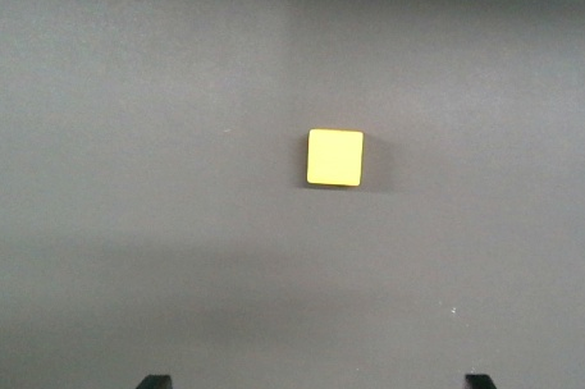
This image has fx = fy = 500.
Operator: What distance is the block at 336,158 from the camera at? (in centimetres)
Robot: The depth is 47.5 centimetres.
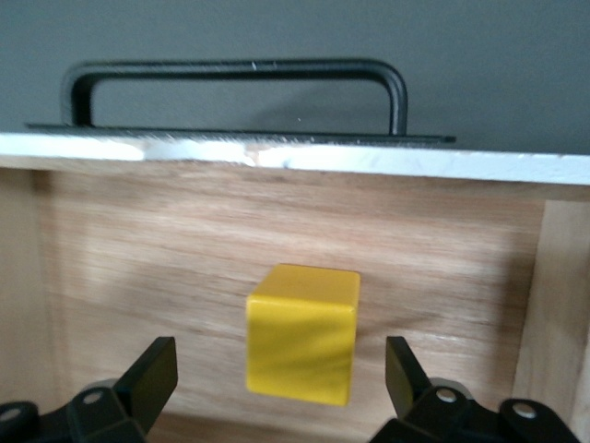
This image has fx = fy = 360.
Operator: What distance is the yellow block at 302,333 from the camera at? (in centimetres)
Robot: The depth is 15.0 centimetres.
